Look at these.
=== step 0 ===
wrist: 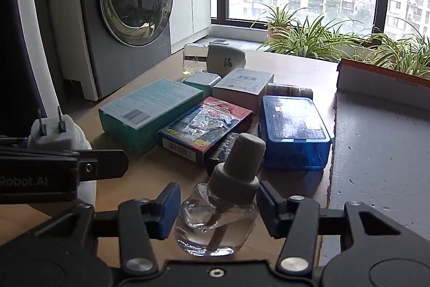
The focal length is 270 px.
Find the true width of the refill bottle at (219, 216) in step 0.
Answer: 0.031 meters
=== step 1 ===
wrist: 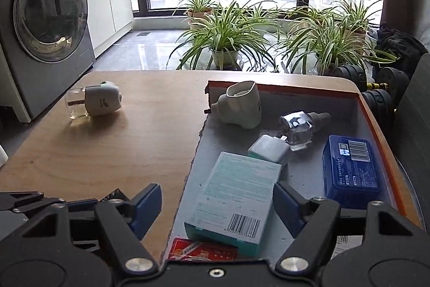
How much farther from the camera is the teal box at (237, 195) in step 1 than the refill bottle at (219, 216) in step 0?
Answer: 0.124 meters
